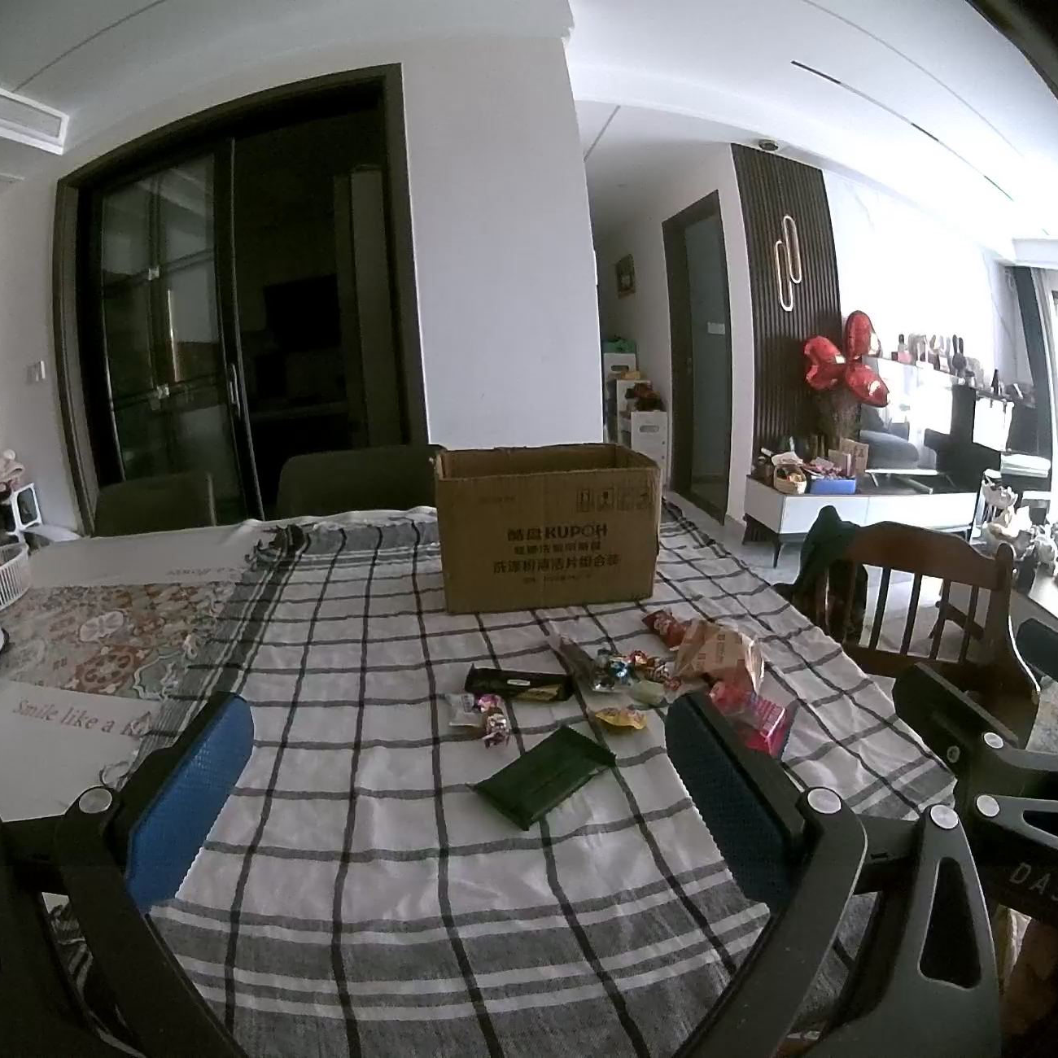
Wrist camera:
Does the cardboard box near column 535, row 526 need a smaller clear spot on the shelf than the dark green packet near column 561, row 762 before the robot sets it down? no
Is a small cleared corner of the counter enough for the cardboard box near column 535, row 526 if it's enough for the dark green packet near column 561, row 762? no
